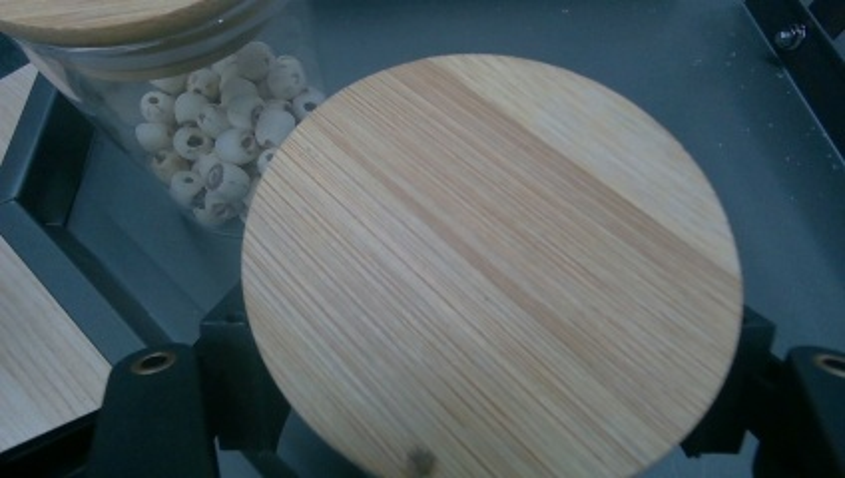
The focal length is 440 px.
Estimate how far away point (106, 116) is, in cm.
9.7
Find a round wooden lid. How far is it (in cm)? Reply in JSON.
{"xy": [495, 283], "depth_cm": 5.9}
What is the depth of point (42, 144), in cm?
14.0
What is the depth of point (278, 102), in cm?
10.5
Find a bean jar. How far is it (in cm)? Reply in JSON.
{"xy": [188, 74], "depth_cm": 8.7}
